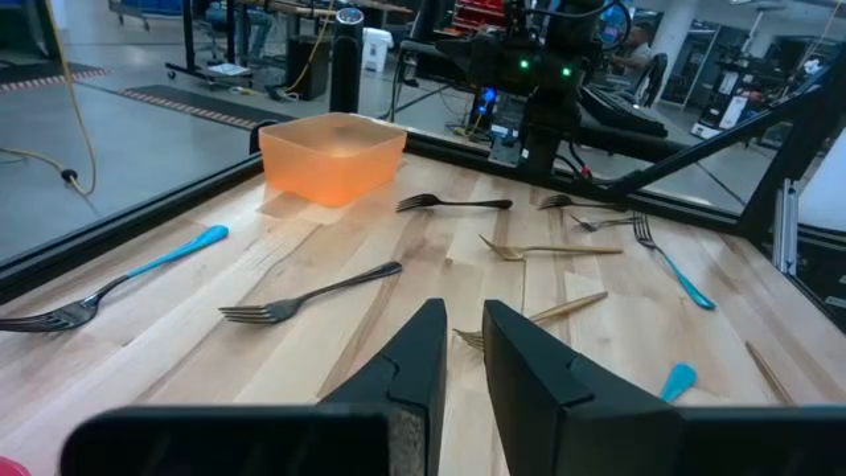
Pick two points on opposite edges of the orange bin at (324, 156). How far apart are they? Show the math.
Actual size ~ 19.2 cm
Edge pixels: (266, 173), (403, 145)
Size in the image = sqrt((403 - 266)**2 + (173 - 145)**2) = 140 px
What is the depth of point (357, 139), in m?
0.666
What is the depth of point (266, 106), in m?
3.820
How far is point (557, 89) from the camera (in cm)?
60.3
